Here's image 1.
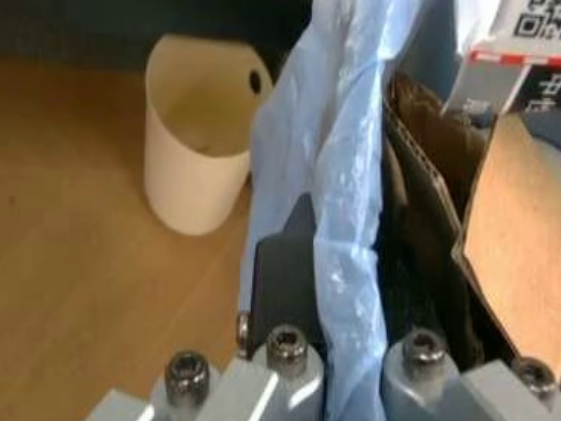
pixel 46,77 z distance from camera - 104 cm
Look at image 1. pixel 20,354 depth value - 82 cm
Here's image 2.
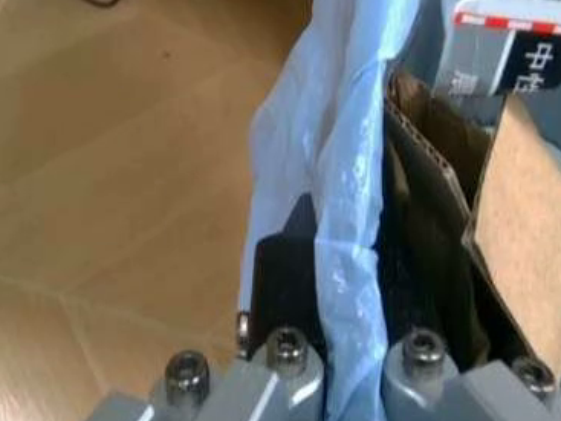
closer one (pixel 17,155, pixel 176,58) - pixel 17,155
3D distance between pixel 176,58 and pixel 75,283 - 33 cm
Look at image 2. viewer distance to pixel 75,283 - 68 cm
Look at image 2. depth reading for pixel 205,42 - 88 cm
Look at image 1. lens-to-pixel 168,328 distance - 92 cm
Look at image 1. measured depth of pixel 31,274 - 88 cm
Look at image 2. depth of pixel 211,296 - 73 cm
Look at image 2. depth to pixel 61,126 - 75 cm
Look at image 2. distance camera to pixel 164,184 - 76 cm
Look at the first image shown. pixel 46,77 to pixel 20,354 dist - 45 cm
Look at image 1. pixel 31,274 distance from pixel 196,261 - 30 cm
